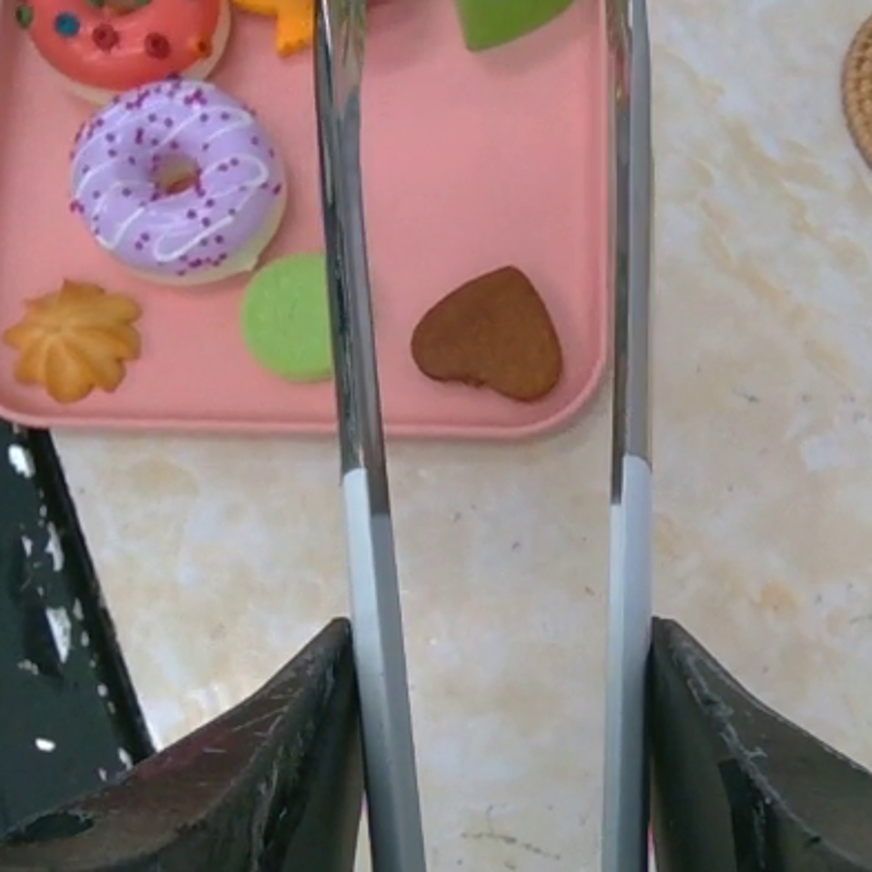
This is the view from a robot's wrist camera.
If you set the round brown pastry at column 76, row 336 next to the purple donut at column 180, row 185 on a table, which would be smaller? Answer: The round brown pastry.
To put the pink plastic tray at column 480, row 123 where the round brown pastry is, should it go right or left in the photo? Answer: Left.
The pink plastic tray at column 480, row 123 is fixed in place; which horizontal direction should the purple donut be shifted to reach it? Answer: Right.
In the photo, compared with the round brown pastry, is the pink plastic tray at column 480, row 123 down or up? Answer: Up.
